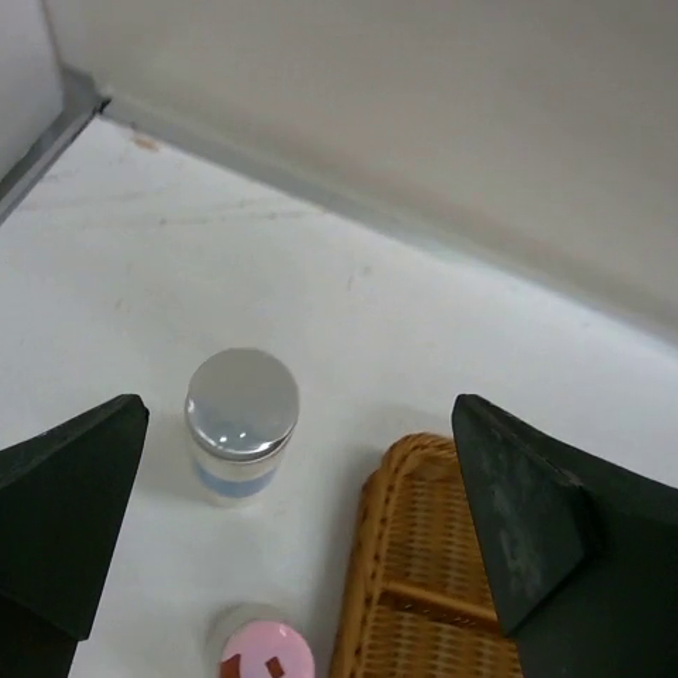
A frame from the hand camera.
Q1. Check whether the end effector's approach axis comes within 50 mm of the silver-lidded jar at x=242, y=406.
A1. No.

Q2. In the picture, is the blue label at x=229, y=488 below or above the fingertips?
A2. Below.

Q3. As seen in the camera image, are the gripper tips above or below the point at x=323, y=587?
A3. Above.

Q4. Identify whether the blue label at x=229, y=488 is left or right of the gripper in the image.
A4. left

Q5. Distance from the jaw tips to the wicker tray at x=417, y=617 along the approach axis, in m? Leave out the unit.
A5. 0.013

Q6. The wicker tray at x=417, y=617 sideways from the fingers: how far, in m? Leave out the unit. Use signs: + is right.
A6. 0.076

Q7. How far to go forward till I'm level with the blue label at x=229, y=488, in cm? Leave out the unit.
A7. 6.1

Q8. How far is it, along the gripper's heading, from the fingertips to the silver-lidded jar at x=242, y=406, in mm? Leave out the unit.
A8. 71

